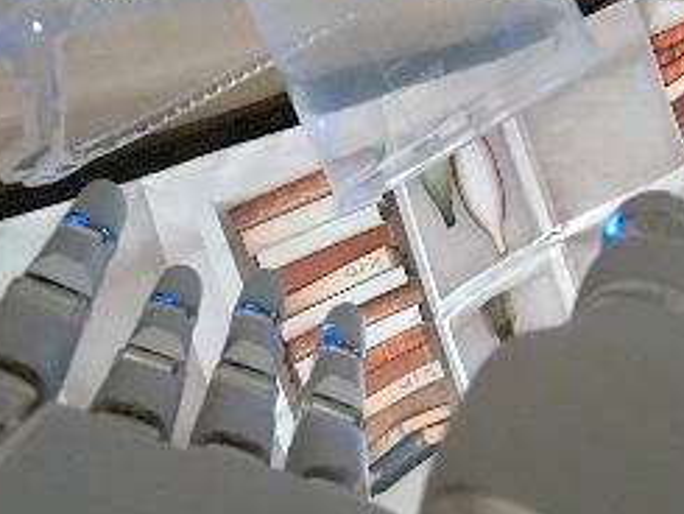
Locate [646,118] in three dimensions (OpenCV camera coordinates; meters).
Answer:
(0.345, -0.143, 0.710)

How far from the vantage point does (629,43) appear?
2.316 feet

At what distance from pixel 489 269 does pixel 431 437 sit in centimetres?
16.5

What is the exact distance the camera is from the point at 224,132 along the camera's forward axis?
518 millimetres

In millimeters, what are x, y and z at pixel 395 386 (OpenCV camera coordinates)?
(48, 108, 546)

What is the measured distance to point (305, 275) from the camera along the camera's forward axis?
0.518m

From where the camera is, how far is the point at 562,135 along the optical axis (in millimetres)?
677

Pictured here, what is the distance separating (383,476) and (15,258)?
0.333 m

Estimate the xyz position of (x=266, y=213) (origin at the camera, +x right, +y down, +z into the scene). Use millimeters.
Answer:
(-61, -31, 507)

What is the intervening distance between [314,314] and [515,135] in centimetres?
29.1

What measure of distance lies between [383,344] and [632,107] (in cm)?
40.0

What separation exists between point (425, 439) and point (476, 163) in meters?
0.255

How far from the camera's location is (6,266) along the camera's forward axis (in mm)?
417

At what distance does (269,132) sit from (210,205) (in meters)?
0.089

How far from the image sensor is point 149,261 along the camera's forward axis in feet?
1.498

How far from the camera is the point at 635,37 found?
709mm

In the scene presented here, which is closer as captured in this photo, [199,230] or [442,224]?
[199,230]

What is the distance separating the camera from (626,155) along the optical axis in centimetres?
70.0

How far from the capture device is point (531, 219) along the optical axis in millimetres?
650
